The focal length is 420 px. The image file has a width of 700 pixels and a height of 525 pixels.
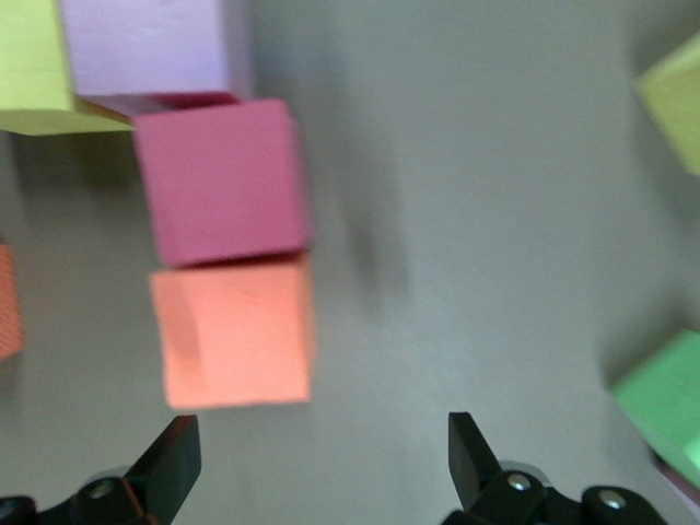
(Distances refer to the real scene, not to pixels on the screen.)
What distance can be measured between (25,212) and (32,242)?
16mm

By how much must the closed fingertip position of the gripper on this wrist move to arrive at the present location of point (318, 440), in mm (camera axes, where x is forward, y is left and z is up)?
(89, 9, -46)

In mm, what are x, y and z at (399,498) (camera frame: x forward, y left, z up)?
(261, -29, -145)

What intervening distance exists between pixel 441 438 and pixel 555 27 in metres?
0.24

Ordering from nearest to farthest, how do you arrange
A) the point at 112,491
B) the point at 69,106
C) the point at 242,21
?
1. the point at 112,491
2. the point at 69,106
3. the point at 242,21

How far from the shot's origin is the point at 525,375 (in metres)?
0.25

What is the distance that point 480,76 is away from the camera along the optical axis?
0.724 ft

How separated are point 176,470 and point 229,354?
5.6 centimetres

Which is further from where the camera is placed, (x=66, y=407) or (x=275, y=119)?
(x=66, y=407)

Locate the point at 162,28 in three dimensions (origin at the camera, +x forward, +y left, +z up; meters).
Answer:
(0.158, 0.072, 0.089)

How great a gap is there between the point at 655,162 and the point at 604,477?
7.59 inches

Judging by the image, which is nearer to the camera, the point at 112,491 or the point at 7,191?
the point at 112,491

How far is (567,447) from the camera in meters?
0.26

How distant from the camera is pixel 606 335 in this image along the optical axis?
0.25 metres

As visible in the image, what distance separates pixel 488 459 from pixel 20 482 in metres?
0.28

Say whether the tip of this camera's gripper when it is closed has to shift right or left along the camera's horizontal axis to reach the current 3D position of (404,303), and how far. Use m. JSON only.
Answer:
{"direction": "right", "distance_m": 0.040}

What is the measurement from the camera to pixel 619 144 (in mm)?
229

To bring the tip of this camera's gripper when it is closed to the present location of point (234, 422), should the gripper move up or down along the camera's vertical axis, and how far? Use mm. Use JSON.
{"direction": "down", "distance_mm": 34}

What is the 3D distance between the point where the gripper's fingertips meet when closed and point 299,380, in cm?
2.4

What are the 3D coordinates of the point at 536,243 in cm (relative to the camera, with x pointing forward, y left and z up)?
(23.6, -10.3, 1.2)

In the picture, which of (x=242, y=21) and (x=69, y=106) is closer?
(x=69, y=106)

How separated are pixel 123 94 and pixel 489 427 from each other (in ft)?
0.84

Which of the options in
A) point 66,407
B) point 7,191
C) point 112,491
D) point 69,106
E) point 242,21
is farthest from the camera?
point 66,407

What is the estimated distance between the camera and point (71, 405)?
245 millimetres

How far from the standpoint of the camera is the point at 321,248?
0.23 metres

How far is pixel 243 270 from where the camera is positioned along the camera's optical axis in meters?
0.17

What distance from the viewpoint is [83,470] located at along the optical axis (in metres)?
0.25
